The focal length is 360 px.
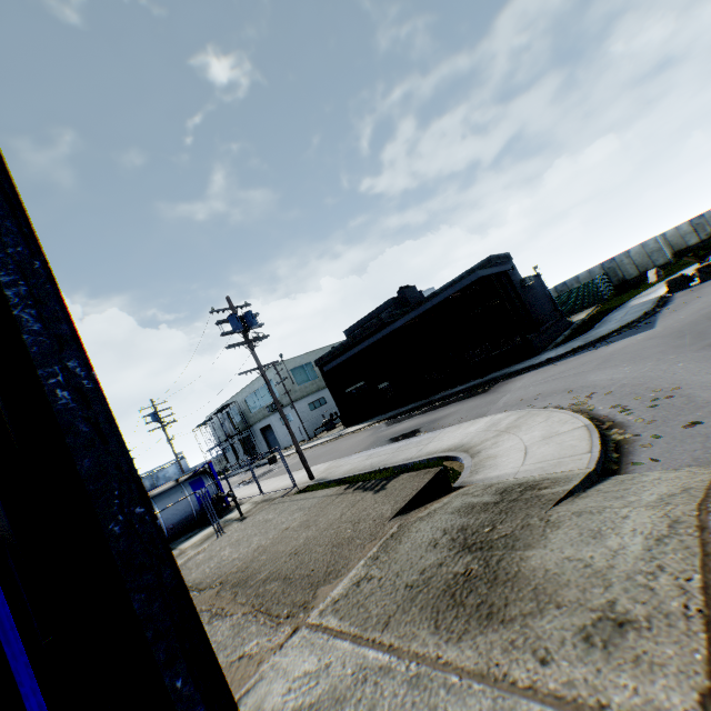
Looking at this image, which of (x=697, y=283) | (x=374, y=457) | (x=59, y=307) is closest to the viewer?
(x=59, y=307)

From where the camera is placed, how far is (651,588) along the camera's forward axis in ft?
9.32

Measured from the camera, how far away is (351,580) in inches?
205

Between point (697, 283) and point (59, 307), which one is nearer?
point (59, 307)

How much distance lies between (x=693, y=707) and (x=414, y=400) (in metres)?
25.7

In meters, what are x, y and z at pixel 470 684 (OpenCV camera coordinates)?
(0.90, 2.58, 2.79)

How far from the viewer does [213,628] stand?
5.83 metres

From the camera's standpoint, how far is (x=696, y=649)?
2.29m

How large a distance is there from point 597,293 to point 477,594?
37.4 meters

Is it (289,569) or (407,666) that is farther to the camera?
(289,569)

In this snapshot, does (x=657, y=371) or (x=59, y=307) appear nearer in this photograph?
(x=59, y=307)

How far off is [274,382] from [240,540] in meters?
34.1

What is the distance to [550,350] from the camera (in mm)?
20328

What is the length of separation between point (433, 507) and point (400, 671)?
11.9 feet

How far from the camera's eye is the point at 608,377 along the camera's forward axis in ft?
36.5

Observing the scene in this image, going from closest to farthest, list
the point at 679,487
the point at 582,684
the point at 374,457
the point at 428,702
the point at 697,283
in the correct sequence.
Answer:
the point at 582,684 < the point at 428,702 < the point at 679,487 < the point at 374,457 < the point at 697,283

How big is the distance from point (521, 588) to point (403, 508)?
3.64 metres

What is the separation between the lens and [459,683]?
112 inches

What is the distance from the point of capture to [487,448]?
950 cm

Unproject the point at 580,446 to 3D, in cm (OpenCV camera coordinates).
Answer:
(444, 179, 702)

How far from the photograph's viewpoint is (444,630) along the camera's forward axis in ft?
11.3

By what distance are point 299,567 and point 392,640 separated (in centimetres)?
338

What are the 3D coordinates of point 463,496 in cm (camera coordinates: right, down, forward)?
(209, 271, 685)
